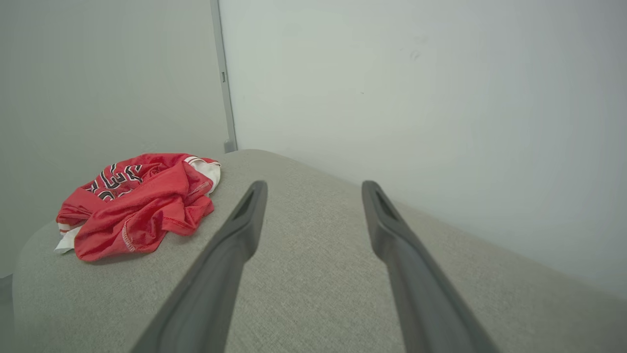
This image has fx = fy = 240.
The distance from the camera to pixel (127, 277) is 288 millimeters.
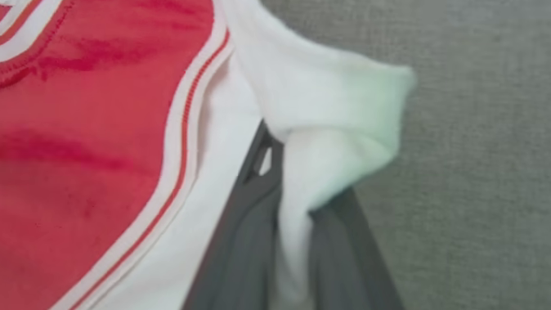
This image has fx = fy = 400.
The distance from the camera to pixel (78, 206) is 167 millimeters.
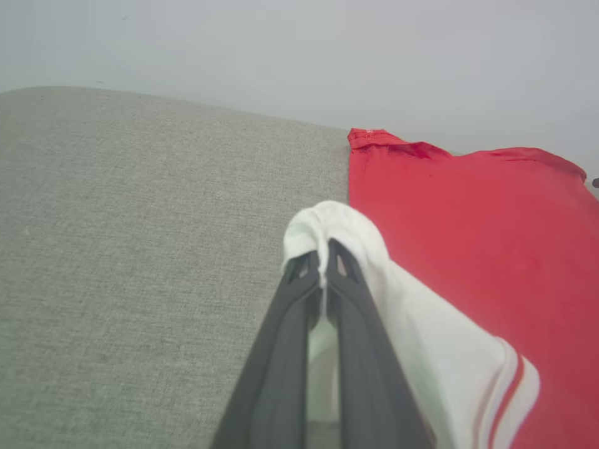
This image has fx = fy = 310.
The distance from the camera to pixel (141, 33) is 499 millimeters.
